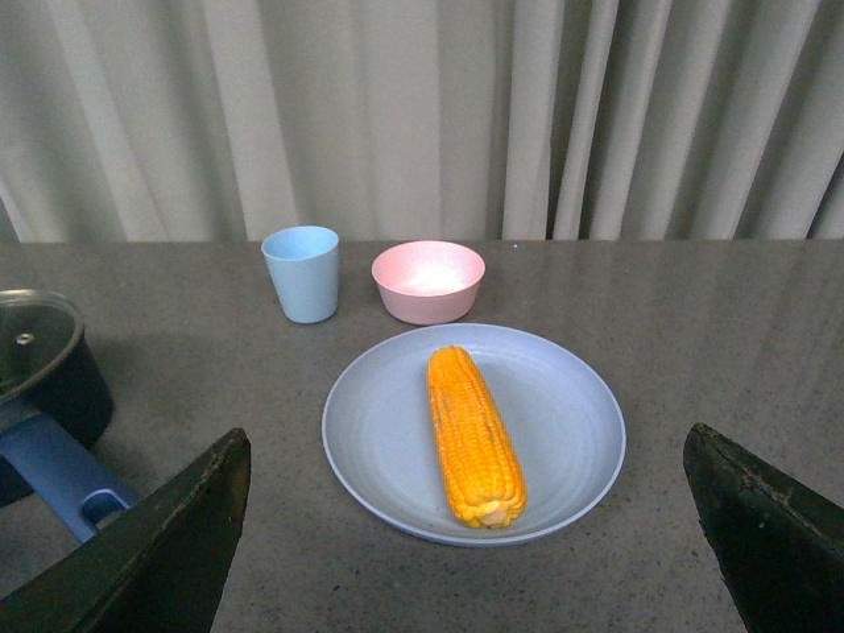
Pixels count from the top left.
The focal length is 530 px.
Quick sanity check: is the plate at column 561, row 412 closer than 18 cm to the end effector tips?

no

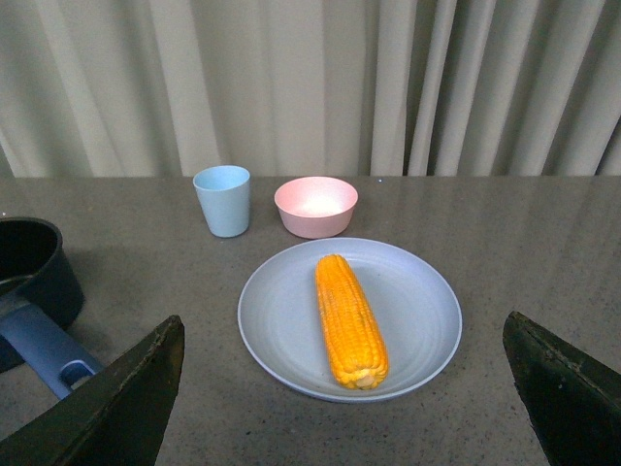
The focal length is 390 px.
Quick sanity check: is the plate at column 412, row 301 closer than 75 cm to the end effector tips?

yes

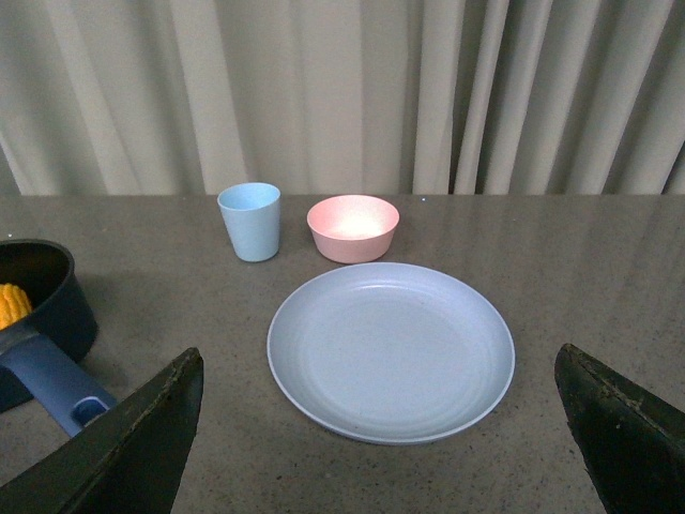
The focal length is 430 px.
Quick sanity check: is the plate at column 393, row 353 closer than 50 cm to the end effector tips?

yes

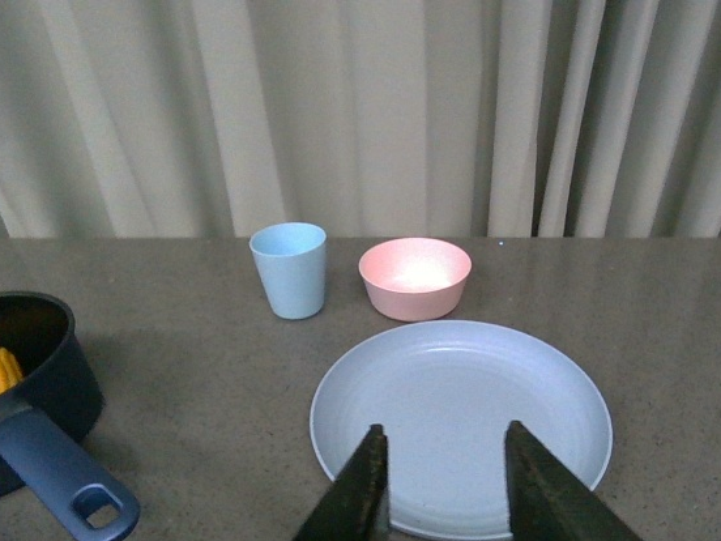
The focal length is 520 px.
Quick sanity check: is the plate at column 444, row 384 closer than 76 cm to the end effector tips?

yes

